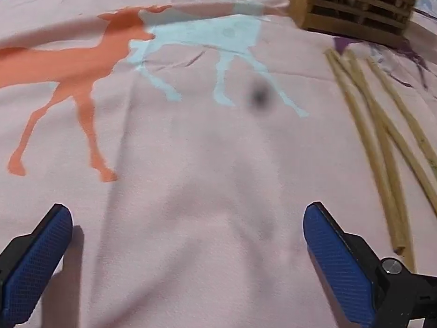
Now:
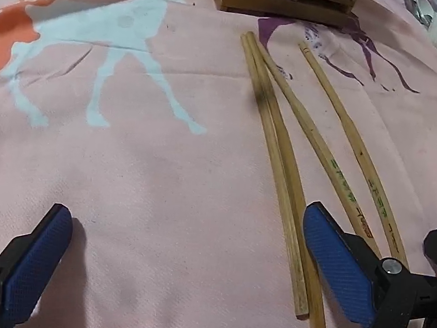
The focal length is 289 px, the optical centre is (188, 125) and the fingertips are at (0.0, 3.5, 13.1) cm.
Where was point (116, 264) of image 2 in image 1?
[258, 203]
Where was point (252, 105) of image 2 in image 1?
[340, 100]
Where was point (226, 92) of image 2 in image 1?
[319, 90]
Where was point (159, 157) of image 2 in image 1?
[277, 129]
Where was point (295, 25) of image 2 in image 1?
[362, 43]
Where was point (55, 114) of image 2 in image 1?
[187, 93]
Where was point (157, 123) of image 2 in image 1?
[271, 106]
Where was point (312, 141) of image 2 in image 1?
[388, 130]
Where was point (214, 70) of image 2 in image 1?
[307, 73]
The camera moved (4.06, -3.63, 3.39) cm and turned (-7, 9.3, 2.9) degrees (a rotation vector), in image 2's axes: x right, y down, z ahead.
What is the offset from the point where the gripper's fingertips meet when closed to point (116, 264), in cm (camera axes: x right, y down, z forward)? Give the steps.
In image 1: (258, 203)
Lens distortion: too large to triangulate
Estimated depth: about 10.4 cm
Right of the camera: about -2.9 cm
Down from the camera: about 5.6 cm
Offset = (right, down, depth) - fingertips = (-2.9, 5.6, 10.4) - (0.0, 3.5, 13.1) = (-2.9, 2.1, -2.7) cm
Between the fingers? maybe
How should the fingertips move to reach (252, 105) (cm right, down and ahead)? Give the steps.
In image 1: (340, 100)
Lens distortion: too large to triangulate
Estimated depth: about 17.3 cm
Right of the camera = (x - centre x) * depth / focal length = (252 - 188) * 17.3 / 289 = 3.8 cm
Down from the camera = (y - centre y) * depth / focal length = (105 - 125) * 17.3 / 289 = -1.2 cm
Offset = (right, down, depth) - fingertips = (3.8, -1.2, 17.3) - (0.0, 3.5, 13.1) = (3.8, -4.7, 4.2) cm
Between the fingers? no
